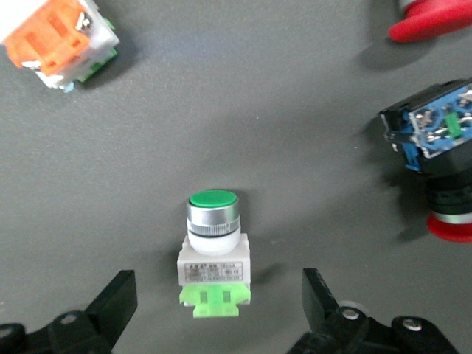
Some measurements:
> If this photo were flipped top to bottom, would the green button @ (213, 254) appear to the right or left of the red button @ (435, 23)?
left
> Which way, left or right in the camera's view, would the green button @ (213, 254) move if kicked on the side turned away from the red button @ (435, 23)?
right
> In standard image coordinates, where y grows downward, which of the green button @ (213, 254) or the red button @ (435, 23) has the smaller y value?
the red button
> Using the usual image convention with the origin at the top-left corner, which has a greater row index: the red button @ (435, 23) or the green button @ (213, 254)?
the green button
